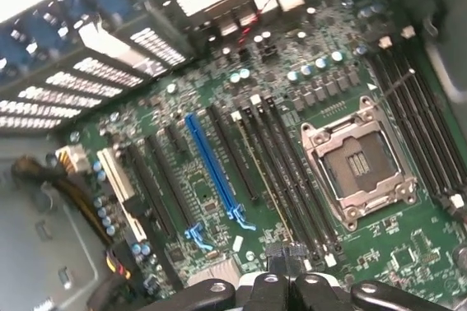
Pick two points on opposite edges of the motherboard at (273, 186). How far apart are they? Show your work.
Physical size: about 30.6 cm
Opposite edges: (134, 256), (447, 100)
Apparent size = sqrt((447 - 134)^2 + (256 - 100)^2) = 350 px
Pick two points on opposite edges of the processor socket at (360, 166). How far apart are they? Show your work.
Physical size: about 8.3 cm
Opposite edges: (339, 120), (380, 208)
Apparent size = sqrt((380 - 339)^2 + (208 - 120)^2) = 97 px
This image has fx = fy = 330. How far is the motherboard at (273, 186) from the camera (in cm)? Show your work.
Distance = focal length * physical size / apparent size = 330 * 30.6 / 350 = 28.9 cm
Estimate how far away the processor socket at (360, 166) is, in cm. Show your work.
Distance = focal length * physical size / apparent size = 330 * 8.3 / 97 = 28.2 cm
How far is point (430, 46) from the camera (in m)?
0.273
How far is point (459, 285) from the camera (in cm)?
28.2
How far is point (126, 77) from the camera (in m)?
0.253
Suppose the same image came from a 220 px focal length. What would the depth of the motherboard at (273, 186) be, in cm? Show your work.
Distance = focal length * physical size / apparent size = 220 * 30.6 / 350 = 19.2 cm
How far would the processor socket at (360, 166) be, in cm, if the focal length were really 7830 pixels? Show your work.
Distance = focal length * physical size / apparent size = 7830 * 8.3 / 97 = 670.0 cm
